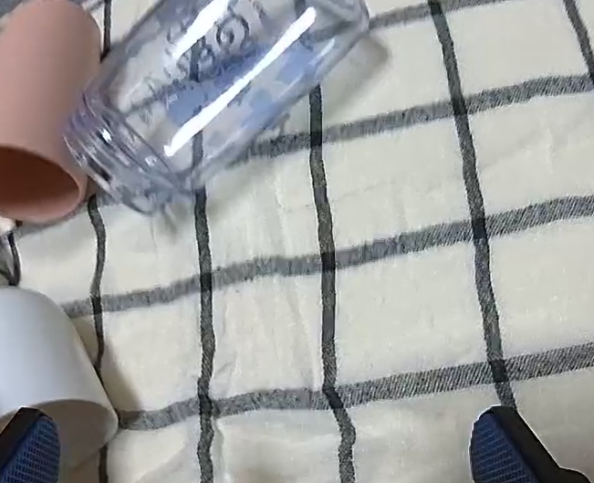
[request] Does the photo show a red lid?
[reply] nope
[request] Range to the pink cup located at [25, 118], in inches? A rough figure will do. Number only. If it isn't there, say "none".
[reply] 9
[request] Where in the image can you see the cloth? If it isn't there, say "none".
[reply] [531, 227]
